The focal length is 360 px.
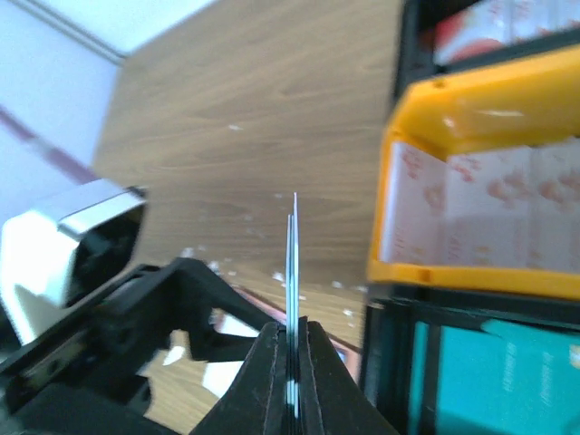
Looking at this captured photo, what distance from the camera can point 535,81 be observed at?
0.18 m

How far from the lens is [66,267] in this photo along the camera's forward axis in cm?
13.4

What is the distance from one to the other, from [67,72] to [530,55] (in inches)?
34.02

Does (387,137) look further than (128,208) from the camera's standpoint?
Yes

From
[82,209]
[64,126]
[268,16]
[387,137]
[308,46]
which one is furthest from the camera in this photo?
[64,126]

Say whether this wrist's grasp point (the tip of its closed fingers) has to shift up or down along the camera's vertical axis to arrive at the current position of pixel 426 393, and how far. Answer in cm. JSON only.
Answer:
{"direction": "down", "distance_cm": 8.5}

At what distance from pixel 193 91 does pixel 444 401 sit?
520mm

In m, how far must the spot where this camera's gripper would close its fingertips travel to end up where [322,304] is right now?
0.22

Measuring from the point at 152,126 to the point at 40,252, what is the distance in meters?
0.52

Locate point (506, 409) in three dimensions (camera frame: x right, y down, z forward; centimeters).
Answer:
(12.5, 11.1, 20.5)

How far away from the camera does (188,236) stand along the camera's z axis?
459 millimetres

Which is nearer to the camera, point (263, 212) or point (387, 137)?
point (387, 137)

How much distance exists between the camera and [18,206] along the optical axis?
2.257 feet

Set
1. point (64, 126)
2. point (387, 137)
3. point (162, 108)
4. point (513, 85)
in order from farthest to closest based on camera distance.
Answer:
point (64, 126), point (162, 108), point (387, 137), point (513, 85)

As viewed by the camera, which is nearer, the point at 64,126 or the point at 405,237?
the point at 405,237

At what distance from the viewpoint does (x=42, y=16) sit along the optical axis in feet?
2.33

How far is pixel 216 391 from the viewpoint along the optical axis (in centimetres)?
35.3

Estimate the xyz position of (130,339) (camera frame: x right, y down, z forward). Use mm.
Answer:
(-79, 59, 173)

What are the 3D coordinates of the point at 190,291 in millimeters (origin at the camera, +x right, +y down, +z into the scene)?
(-60, 43, 210)

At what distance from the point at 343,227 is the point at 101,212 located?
216 millimetres

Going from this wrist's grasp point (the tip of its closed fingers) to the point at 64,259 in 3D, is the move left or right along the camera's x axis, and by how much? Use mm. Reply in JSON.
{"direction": "left", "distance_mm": 86}

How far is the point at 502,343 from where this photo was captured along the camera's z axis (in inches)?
8.44

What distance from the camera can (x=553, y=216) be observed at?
21.4 cm

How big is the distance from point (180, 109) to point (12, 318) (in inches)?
17.85

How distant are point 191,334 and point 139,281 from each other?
5.1cm

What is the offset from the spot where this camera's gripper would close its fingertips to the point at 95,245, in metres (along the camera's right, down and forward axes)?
(-0.079, -0.022, 0.045)

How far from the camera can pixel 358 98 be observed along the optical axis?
345 mm
